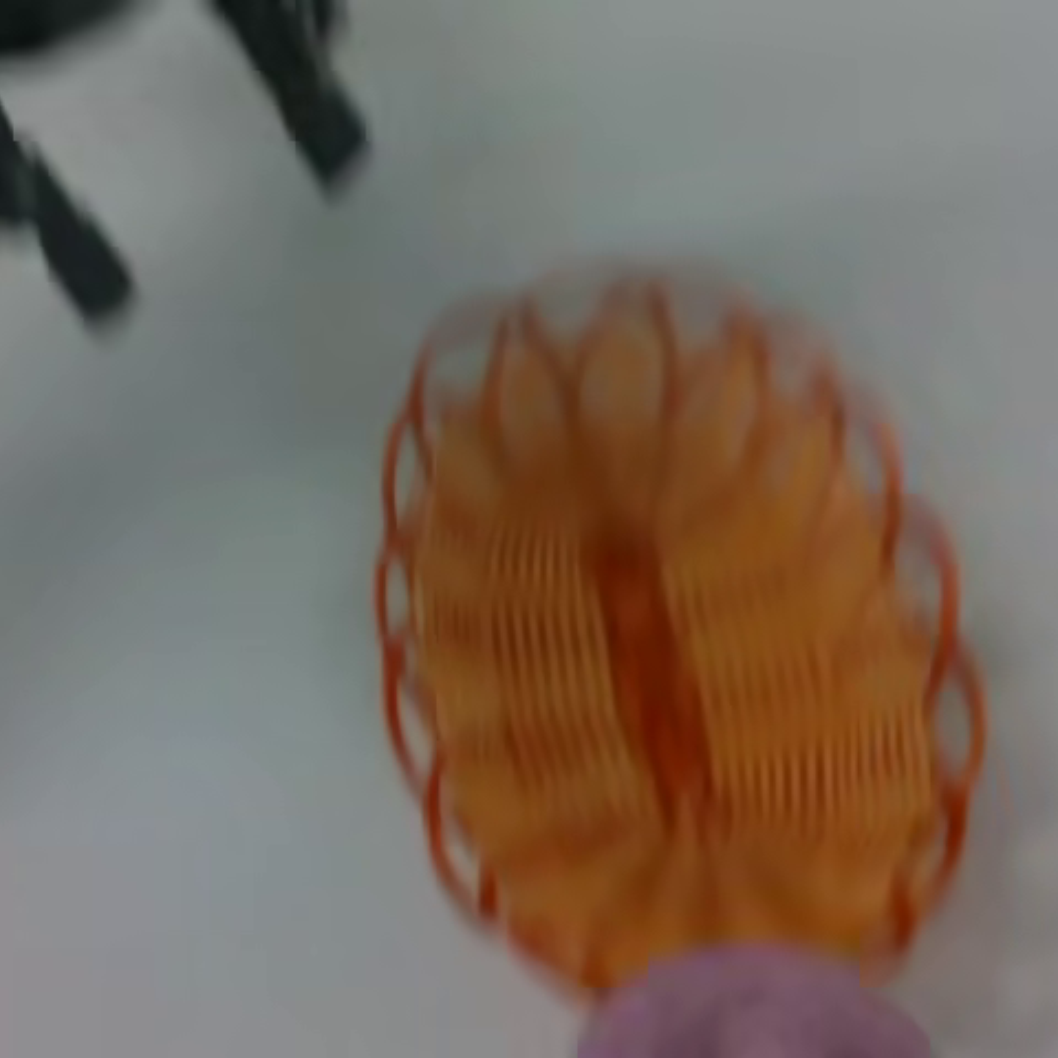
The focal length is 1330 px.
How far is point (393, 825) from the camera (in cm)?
31.8
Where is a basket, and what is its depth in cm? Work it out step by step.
Pixel: (677, 640)
Edges: (382, 657), (958, 611)
Apparent size = √((958 - 382)² + (657 - 611)²) = 578 px
Real size ≈ 13.9 cm
Distance from the camera = focal length × real size / apparent size = 1330 × 13.9 / 578 = 32.0 cm
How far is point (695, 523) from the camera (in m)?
0.333
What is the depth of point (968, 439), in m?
0.343
